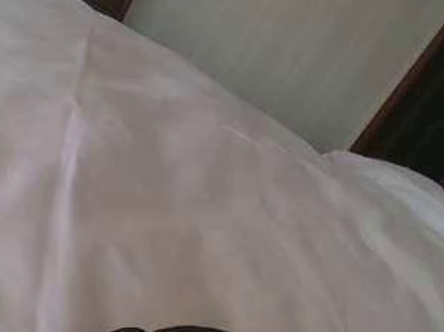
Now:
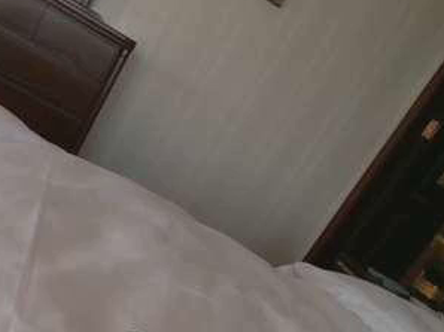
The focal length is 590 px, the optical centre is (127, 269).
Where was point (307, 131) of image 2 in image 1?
[346, 31]
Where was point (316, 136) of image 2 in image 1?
[355, 36]
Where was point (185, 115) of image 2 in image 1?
[218, 13]
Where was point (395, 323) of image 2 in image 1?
[435, 202]
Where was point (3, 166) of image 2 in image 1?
[46, 7]
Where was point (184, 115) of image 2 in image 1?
[216, 13]
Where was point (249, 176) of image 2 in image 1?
[283, 80]
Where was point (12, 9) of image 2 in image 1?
out of view
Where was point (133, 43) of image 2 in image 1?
out of view
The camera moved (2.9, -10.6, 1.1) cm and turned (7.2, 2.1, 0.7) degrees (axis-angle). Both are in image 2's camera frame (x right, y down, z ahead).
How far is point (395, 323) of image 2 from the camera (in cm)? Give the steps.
In image 1: (435, 202)
Lens distortion: small
With the camera's turn undone = (435, 202) rotated by (-7.2, -2.1, -0.7) degrees = (406, 273)
Shift in y = 273 - 323 = -50 px
Pixels from centre = 273 - 269 = 4 px
Depth = (focal length · move down - pixels from centre · move ahead) / shift = (590 · (-10.6) - 4 · 1.1) / (-50) = (-6254 - 4.4) / (-50) = -6258.4 / (-50) = 125.2 cm
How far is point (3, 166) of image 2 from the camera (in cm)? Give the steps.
In image 1: (46, 7)
Lens distortion: small
With the camera's turn undone = (46, 7) rotated by (-7.2, -2.1, -0.7) degrees = (25, 91)
Shift in y = 91 - 166 = -75 px
Pixels from centre = 91 - 269 = -178 px
Depth = (focal length · move down - pixels from centre · move ahead) / shift = (590 · (-10.6) - (-178) · 1.1) / (-75) = (-6254 - (-195.8)) / (-75) = -6058.2 / (-75) = 80.8 cm
